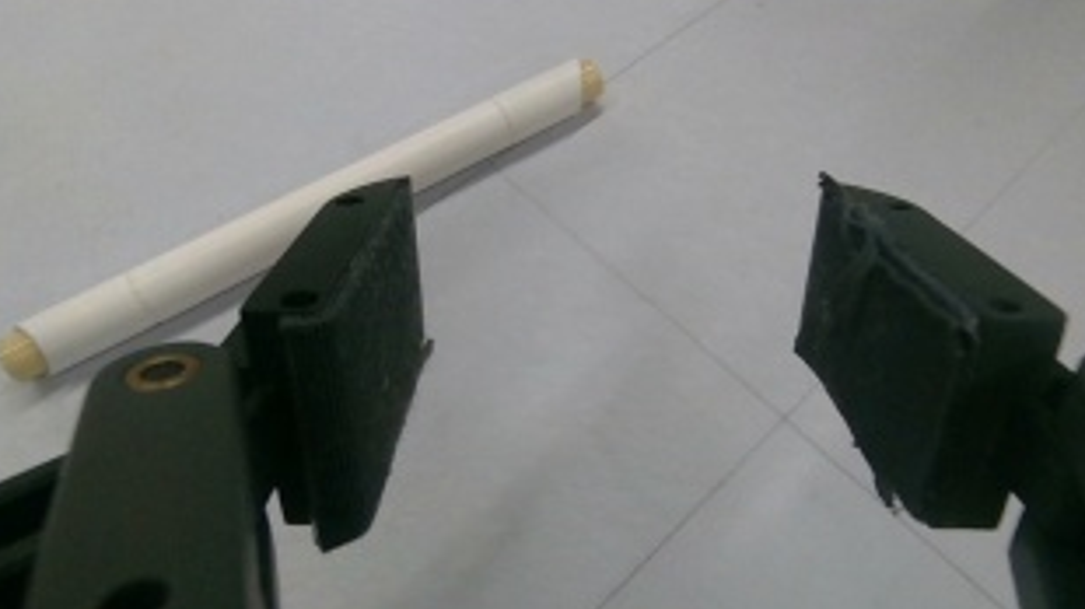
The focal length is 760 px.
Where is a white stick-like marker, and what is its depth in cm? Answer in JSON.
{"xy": [159, 288], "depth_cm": 16.3}
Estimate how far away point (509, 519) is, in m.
0.145
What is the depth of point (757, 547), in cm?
14.2
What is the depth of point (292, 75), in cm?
20.4
